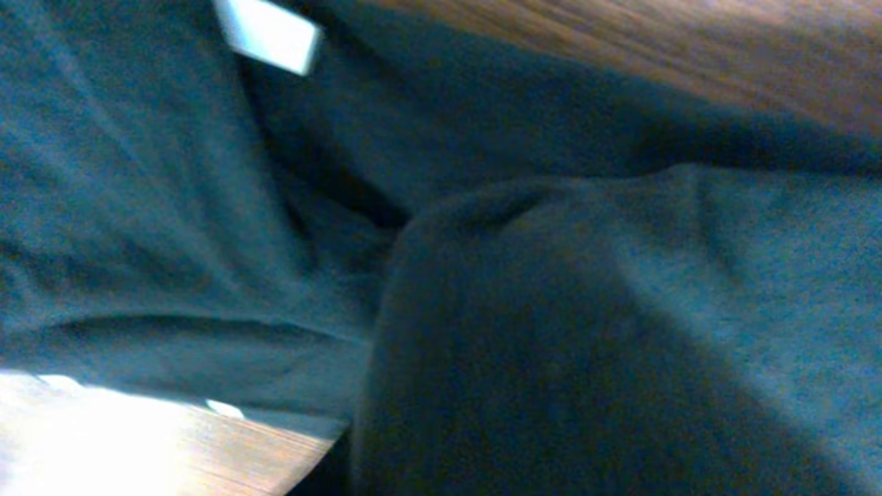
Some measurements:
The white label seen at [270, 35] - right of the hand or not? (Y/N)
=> N
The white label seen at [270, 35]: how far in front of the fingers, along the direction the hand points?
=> approx. 2.3 inches
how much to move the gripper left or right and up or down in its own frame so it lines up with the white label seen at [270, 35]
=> 1.7 inches left, then 2.9 inches up
